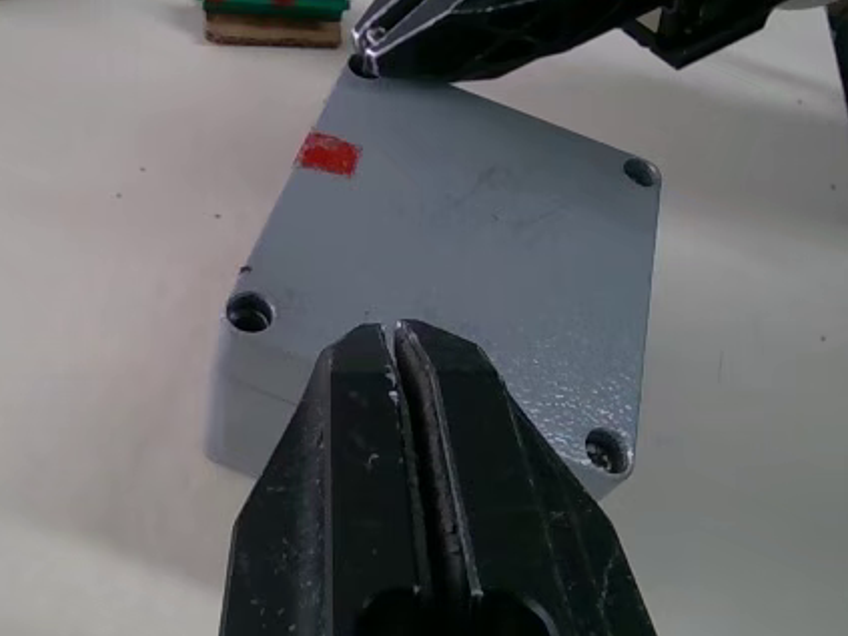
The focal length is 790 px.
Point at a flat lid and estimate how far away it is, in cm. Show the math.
Position in the image: (478, 267)
Endpoints: (239, 268), (648, 310)
Size in the image = √((648 − 239)² + (310 − 268)²) = 411 px
True size ≈ 7.6 cm
Distance = focal length × true size / size in the image = 790 × 7.6 / 411 = 14.6 cm
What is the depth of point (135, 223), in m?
0.21
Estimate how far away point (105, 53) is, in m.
0.24
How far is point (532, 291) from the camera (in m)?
0.14
